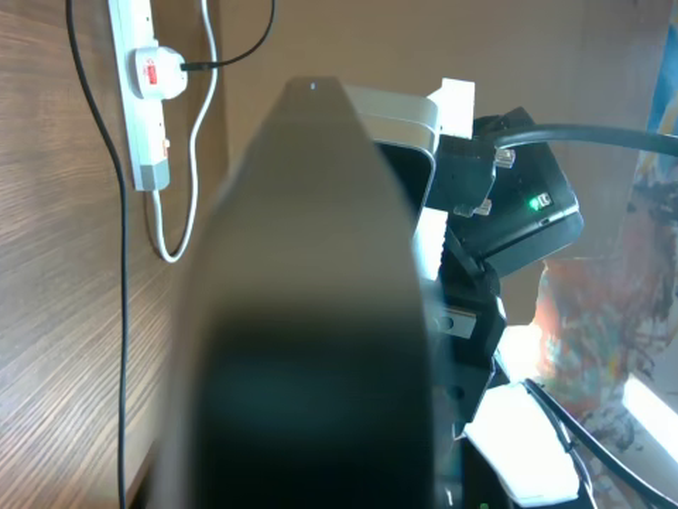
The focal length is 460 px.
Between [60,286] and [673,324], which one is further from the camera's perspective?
[673,324]

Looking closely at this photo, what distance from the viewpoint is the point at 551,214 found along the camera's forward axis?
0.699ft

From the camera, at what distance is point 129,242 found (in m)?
0.477

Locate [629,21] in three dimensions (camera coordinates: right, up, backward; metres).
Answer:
(0.495, 0.398, -0.813)

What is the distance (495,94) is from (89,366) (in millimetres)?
791

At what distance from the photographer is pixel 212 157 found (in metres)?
0.769

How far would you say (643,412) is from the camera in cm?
253.6

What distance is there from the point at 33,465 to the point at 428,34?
0.832m

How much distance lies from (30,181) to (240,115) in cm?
57.7

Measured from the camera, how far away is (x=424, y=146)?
0.378 feet

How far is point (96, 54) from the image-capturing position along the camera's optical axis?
1.327ft

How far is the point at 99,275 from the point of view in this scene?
0.421 metres

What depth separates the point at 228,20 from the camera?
810 mm

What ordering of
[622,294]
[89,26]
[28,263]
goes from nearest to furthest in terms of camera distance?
[28,263] → [89,26] → [622,294]

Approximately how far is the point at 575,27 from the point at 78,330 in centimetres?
89.9

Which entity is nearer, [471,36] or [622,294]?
[471,36]

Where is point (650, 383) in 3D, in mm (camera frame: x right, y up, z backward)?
(1845, -769, -2826)

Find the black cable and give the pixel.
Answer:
[125,311]
